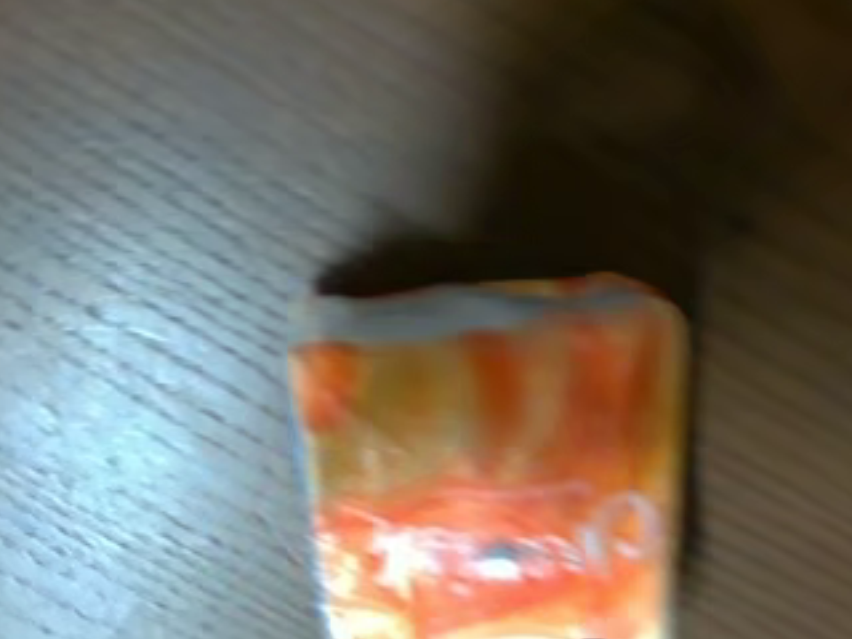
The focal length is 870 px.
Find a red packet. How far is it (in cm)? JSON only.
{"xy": [488, 392], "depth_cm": 11.6}
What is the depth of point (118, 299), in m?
0.14
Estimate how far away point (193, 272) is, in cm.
14.0
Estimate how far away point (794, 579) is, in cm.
15.7
